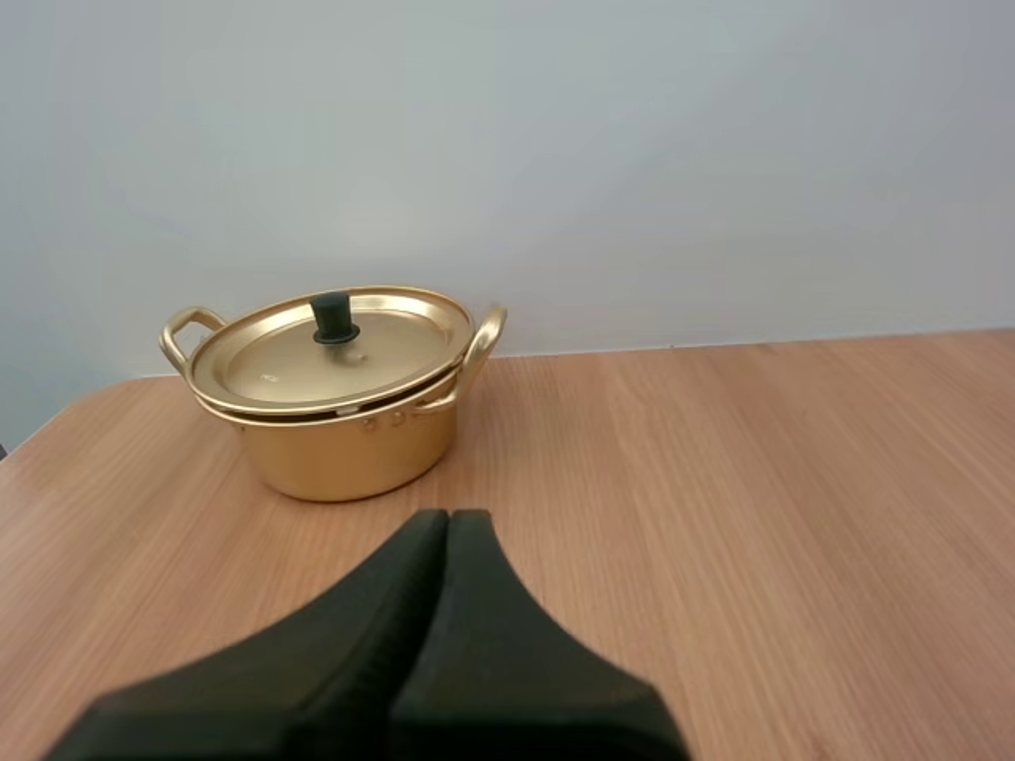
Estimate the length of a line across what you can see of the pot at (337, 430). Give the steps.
True size ≈ 12.2 cm
Edge pixels: (328, 292), (353, 499)
Size in pixels = sqrt((353 - 328)^2 + (499 - 292)^2) = 209 px
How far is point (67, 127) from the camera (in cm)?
41.2
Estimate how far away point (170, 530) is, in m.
0.34
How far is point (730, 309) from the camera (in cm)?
48.8
